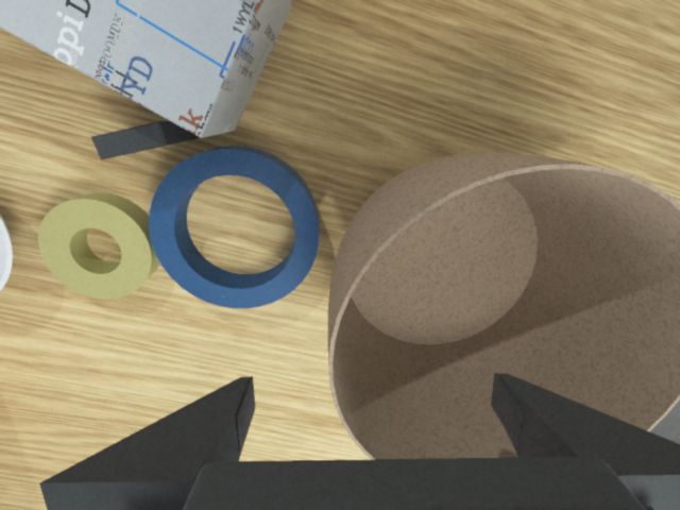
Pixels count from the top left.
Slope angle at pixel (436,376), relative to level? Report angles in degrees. 79
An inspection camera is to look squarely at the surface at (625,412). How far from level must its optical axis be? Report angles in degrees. 0
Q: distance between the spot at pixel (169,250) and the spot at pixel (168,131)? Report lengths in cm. 7.9
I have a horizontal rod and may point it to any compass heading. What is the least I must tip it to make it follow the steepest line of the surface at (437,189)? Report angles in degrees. 90
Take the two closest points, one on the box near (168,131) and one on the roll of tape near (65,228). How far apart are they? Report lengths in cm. 3.7
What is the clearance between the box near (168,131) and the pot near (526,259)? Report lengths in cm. 10.3
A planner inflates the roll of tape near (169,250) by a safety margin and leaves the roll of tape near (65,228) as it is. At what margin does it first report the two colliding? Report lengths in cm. 0.5
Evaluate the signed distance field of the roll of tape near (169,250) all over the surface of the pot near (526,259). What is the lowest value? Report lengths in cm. 1.4
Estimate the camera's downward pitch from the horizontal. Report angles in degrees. 69
